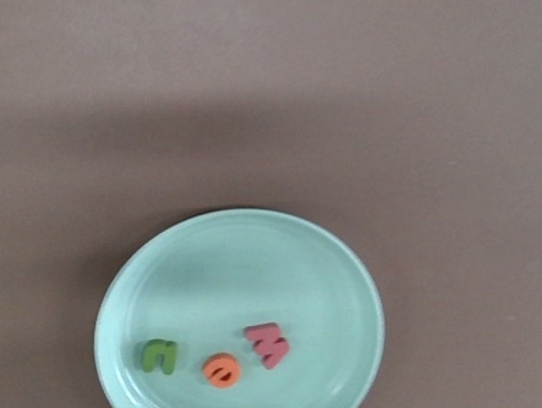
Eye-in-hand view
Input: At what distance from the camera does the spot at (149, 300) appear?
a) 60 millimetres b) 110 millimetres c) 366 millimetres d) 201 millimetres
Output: c
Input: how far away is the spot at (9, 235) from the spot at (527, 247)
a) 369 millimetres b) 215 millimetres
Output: a
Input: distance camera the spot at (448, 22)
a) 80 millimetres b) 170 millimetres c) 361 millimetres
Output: c
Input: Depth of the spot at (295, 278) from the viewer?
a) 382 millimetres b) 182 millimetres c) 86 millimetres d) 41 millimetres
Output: a
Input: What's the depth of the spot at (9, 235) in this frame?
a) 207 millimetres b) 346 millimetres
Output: b
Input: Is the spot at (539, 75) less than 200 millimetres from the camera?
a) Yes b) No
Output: b
